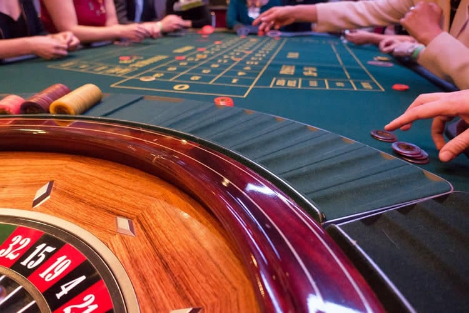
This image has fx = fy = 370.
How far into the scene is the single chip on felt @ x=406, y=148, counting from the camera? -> about 48.4 cm
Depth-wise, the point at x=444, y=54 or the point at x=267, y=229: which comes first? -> the point at x=267, y=229
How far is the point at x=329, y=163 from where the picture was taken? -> about 43.2 cm
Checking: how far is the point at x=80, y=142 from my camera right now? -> about 42.5 cm
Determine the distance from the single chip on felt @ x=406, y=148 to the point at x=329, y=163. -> about 12.5 cm
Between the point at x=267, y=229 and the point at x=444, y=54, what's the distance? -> about 52.8 cm
